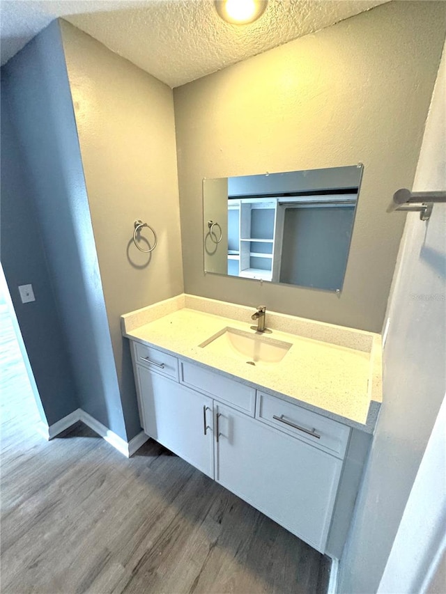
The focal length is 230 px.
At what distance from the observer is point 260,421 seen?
1.05 meters

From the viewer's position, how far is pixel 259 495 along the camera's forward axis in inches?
45.7

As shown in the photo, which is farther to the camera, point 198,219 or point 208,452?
point 198,219

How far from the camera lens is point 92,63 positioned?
1071 mm

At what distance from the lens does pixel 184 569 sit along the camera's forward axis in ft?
3.56

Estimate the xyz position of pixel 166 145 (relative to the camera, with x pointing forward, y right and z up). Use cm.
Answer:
(148, -36, 96)

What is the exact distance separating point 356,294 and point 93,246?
138 centimetres

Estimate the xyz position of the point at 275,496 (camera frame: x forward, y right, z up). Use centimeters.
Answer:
(111, 25, -95)

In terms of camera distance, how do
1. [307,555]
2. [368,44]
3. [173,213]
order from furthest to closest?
1. [173,213]
2. [307,555]
3. [368,44]

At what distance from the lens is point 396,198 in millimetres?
411

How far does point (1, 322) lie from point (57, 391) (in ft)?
9.09

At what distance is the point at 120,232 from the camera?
1.30m

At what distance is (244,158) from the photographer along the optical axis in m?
1.33

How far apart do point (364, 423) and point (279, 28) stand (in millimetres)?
1612

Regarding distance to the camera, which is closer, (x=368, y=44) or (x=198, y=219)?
(x=368, y=44)

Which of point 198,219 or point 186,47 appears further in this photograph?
point 198,219

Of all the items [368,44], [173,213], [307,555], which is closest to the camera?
[368,44]

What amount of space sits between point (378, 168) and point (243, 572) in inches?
75.9

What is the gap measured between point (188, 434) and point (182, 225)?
1.35 meters

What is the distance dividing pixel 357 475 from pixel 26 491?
71.7 inches

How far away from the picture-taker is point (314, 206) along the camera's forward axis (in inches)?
47.6

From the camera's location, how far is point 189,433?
135cm

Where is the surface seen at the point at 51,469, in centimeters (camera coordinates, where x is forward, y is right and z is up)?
(152, -112, -113)
